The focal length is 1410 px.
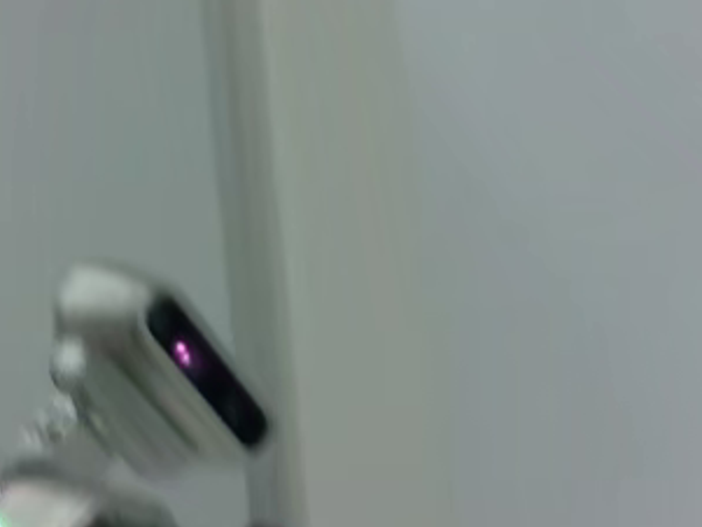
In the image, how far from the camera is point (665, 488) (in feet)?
2.434

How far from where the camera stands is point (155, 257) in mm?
1330

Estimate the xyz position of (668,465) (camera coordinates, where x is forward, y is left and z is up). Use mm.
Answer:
(738, -164, -105)

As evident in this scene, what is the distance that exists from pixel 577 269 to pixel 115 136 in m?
0.642

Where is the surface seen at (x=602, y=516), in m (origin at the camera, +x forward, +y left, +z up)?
(0.800, -0.141, -0.143)

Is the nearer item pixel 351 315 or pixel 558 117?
pixel 558 117

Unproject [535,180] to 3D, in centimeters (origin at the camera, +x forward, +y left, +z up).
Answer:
(82.9, -10.7, 4.8)

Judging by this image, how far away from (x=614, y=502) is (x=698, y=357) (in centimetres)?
12.2

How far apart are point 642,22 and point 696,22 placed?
42mm

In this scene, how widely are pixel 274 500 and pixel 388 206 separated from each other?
42.2cm

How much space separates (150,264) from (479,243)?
516 millimetres

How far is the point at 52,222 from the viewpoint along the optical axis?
1.339 m

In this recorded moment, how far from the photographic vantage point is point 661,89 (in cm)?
70.9

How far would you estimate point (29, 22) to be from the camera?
133.7 centimetres

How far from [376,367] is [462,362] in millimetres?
168

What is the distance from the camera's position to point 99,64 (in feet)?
4.338

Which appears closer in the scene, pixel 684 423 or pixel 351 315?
pixel 684 423

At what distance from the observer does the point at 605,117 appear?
2.485ft

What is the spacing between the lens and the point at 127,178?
132.4 centimetres

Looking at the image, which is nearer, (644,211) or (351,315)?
(644,211)

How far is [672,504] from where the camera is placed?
2.416 ft
